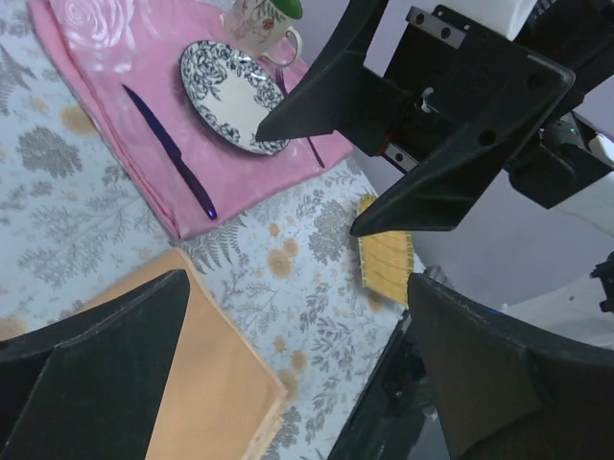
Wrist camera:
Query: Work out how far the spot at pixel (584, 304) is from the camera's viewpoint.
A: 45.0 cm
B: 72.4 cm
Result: A: 45.0 cm
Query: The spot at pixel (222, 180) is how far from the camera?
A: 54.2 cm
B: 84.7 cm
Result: A: 54.2 cm
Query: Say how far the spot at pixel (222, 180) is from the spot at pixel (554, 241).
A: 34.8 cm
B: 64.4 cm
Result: B: 64.4 cm
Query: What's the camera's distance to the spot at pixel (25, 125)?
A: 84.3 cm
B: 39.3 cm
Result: B: 39.3 cm
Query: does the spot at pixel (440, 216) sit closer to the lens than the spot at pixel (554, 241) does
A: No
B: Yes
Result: B: Yes
